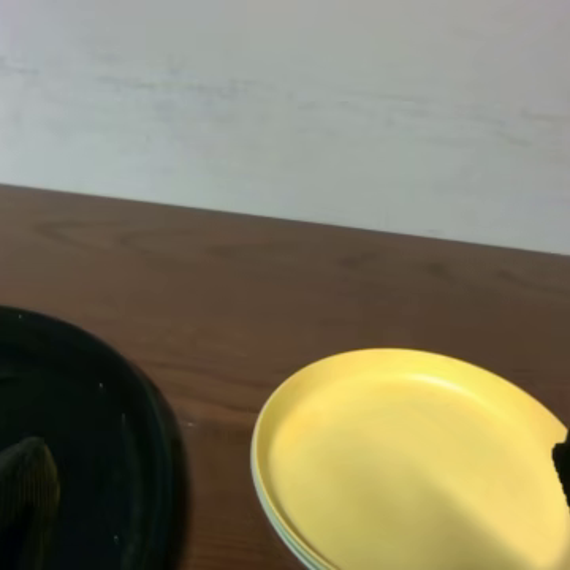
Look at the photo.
pointing at the yellow plate at column 404, row 475: required horizontal and vertical move
To aim the arm at the yellow plate at column 404, row 475, jog it 6.4 centimeters right and 15.4 centimeters down.
Need depth of the yellow plate at column 404, row 475 from the camera.
The range from the camera to the yellow plate at column 404, row 475 is 29.7 centimeters.
